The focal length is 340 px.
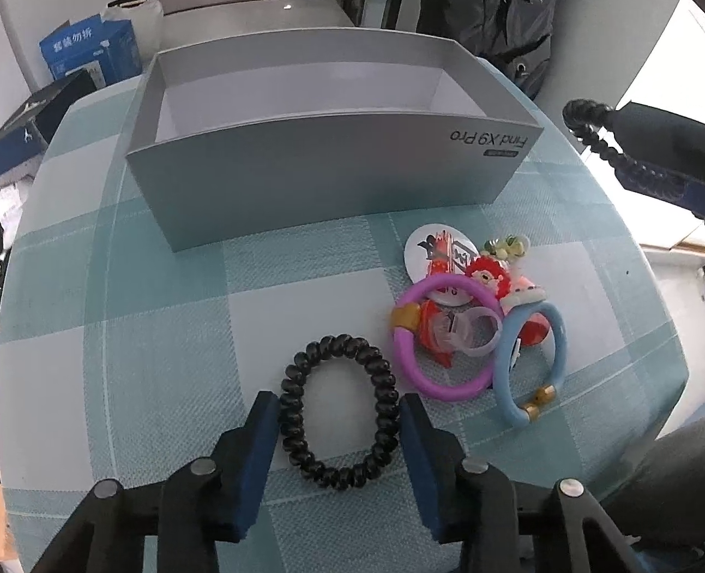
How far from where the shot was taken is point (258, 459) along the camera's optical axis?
83mm

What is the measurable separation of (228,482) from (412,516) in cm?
7.7

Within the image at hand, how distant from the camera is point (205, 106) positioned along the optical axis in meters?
0.169

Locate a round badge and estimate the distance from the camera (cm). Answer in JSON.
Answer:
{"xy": [432, 254], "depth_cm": 15.3}

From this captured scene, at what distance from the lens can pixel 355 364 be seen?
0.431ft

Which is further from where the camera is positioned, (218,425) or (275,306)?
(275,306)

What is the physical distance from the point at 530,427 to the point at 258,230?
15.6 centimetres

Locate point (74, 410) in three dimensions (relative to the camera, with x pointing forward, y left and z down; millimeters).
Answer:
(100, 119, 50)

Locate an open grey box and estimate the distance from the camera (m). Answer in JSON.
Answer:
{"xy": [314, 189], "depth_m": 0.140}

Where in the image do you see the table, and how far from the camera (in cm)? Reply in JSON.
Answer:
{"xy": [173, 330], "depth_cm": 12.5}

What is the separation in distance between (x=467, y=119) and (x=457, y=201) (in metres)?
0.060

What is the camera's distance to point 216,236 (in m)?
0.145

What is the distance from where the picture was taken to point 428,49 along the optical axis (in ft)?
0.569

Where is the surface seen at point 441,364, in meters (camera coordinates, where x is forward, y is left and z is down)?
(0.135, -0.037, 0.032)

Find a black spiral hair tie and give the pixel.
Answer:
[331, 475]

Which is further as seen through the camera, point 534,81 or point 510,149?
point 534,81

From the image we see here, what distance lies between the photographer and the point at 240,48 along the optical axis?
0.476 ft

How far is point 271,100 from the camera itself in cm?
18.4

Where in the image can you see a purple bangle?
(423, 385)

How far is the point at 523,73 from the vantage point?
361mm

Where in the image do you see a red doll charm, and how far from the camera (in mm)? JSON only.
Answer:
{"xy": [487, 275], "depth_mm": 141}

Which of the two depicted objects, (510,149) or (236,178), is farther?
(510,149)

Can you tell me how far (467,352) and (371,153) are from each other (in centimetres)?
8.7
